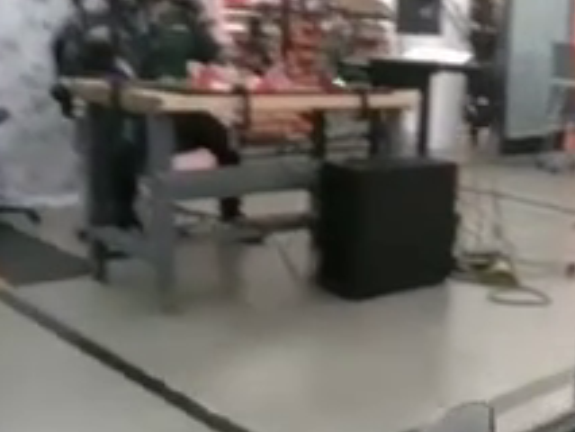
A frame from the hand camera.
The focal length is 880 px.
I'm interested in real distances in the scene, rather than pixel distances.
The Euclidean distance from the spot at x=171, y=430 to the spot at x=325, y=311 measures 1.16 m.
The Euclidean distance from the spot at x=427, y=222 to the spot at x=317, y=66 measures 0.91 m.
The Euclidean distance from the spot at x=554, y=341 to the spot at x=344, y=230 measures 1.04 m.
